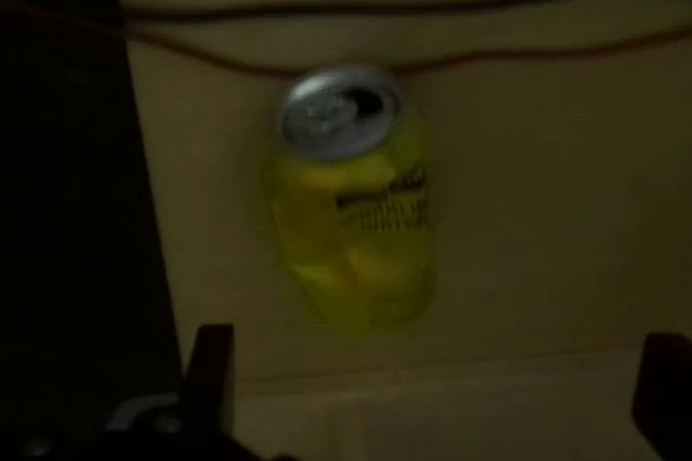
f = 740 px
(1) For the can, is its width over 4 centimeters? Reply YES or NO.
Solution: YES
